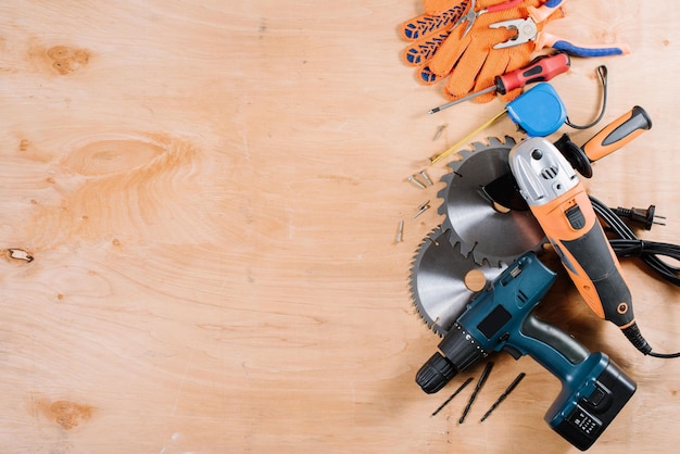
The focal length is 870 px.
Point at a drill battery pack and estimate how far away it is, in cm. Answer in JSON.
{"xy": [591, 405], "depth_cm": 95.8}
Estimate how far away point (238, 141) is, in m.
1.049
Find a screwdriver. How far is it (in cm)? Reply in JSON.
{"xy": [520, 77], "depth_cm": 100.6}
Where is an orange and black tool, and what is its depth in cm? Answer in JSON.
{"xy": [574, 230], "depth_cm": 93.4}
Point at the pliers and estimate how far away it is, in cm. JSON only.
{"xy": [551, 40], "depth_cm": 100.9}
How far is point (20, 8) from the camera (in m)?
1.062
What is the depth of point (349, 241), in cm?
104.0
